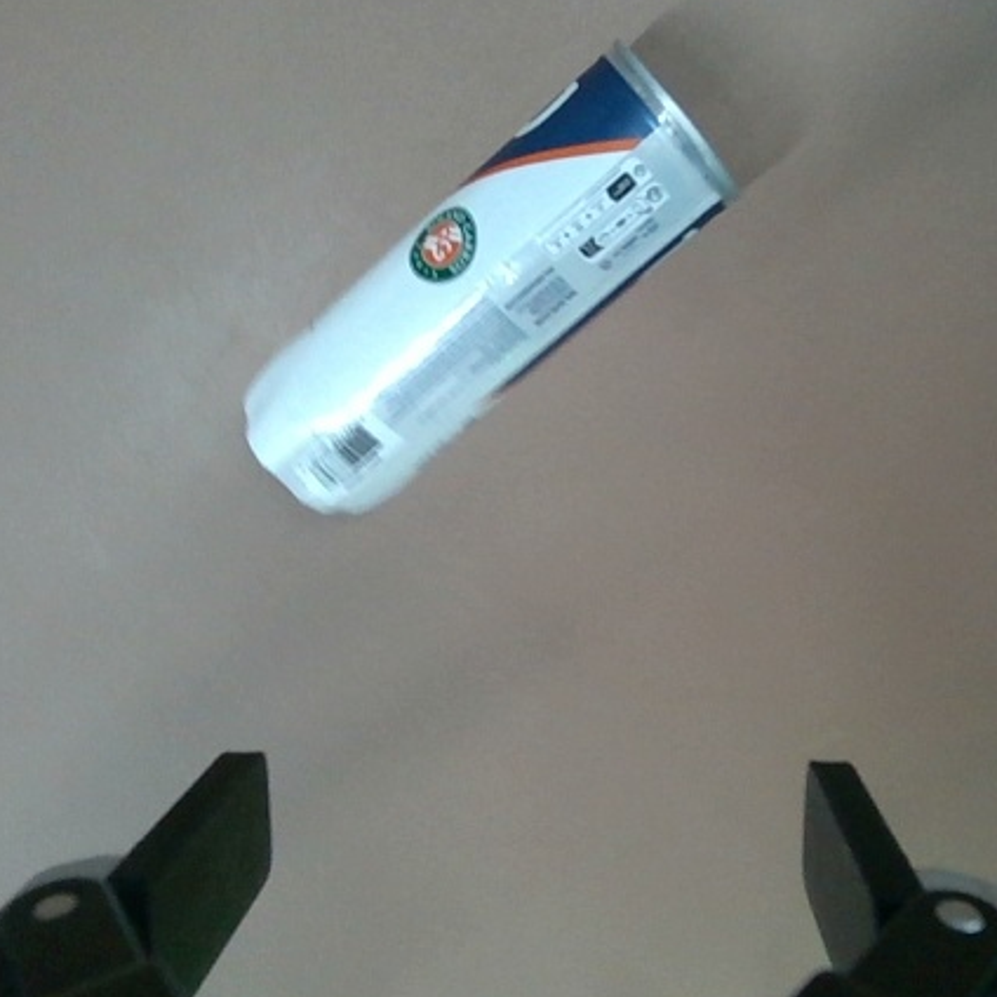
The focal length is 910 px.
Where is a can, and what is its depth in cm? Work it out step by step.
Location: (612, 175)
Edges: (271, 471), (685, 112)
Size in pixels = √((685 - 271)² + (471 - 112)²) = 548 px
True size ≈ 21.0 cm
Distance = focal length · true size / size in pixels = 910 · 21.0 / 548 = 34.9 cm
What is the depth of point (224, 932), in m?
0.13
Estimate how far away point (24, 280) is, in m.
0.41
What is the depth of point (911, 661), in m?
0.47
